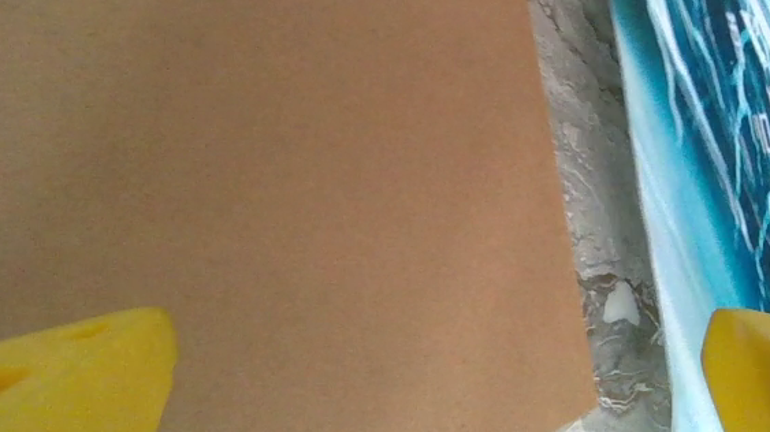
(1) need to line the fingers up with the brown board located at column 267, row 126, which way, left or right?
Solution: left
(2) How far past the fingertips, in the pointing direction, is the brown board? Give it in m. Leave out the unit.
Solution: 0.077
